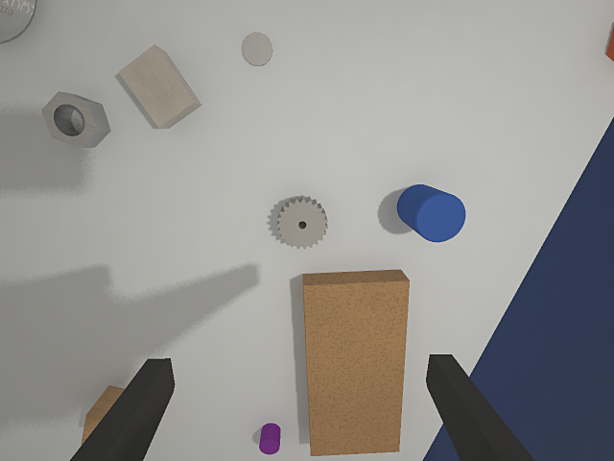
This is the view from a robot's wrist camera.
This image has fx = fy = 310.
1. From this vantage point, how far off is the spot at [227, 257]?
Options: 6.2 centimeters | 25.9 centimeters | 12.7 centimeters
25.9 centimeters
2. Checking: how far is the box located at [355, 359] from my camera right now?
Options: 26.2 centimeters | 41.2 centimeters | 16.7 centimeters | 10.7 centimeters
26.2 centimeters
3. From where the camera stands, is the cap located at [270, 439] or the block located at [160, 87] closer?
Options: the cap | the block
the block
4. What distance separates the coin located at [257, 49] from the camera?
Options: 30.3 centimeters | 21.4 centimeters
21.4 centimeters
